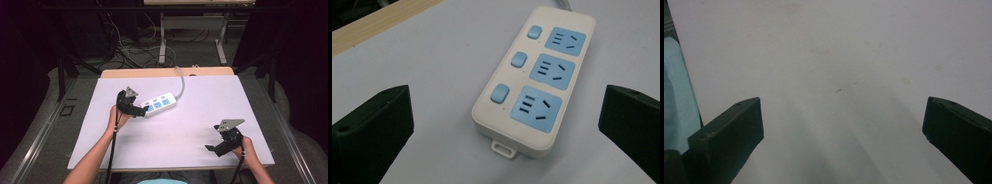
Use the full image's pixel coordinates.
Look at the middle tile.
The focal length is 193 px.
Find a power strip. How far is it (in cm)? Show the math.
Location: (534, 76)
Edges: (497, 68), (570, 95)
Size in pixels = √((570 - 497)² + (95 - 68)²) = 78 px
Actual size ≈ 7.1 cm
Depth = focal length · actual size / size in pixels = 193 · 7.1 / 78 = 17.6 cm
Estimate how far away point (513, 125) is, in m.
0.154
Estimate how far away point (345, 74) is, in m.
0.241
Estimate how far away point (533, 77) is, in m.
0.177
